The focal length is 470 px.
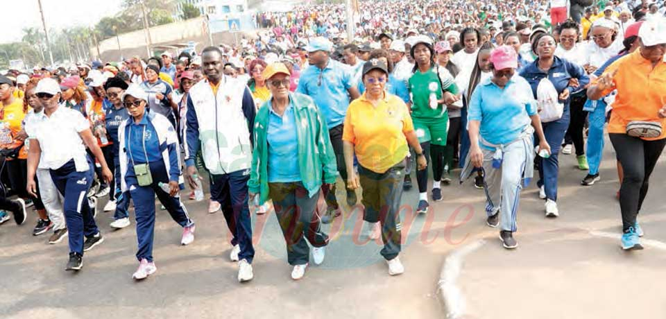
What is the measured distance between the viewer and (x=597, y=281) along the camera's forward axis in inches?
142

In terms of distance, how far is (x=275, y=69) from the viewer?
146 inches

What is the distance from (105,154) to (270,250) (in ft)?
10.7

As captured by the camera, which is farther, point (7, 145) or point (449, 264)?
point (7, 145)

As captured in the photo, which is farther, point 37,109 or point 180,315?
point 37,109

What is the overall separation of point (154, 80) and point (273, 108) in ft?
12.3

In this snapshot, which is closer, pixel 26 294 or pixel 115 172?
pixel 26 294

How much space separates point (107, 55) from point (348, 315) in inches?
2164

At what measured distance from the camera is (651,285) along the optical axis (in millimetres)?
3453

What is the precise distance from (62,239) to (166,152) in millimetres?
2471

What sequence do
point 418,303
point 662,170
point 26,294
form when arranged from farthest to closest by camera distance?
point 662,170 → point 26,294 → point 418,303

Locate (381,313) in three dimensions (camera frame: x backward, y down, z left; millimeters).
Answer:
(-3629, 1180, -376)

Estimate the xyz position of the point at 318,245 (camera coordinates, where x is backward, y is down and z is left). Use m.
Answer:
(-4.39, 0.80, 0.14)

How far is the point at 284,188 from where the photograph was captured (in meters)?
3.97

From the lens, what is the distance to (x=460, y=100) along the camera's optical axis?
5863 millimetres

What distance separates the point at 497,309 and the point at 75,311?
11.7ft

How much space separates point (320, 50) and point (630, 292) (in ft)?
11.6

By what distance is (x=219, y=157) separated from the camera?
4.20 metres

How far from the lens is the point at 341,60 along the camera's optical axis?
9.01 metres

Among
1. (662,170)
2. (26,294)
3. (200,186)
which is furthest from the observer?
(200,186)

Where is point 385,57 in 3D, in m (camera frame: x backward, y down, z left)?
(-6.24, -1.35, -0.69)

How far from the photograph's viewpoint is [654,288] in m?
3.41

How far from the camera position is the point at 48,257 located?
18.1 feet
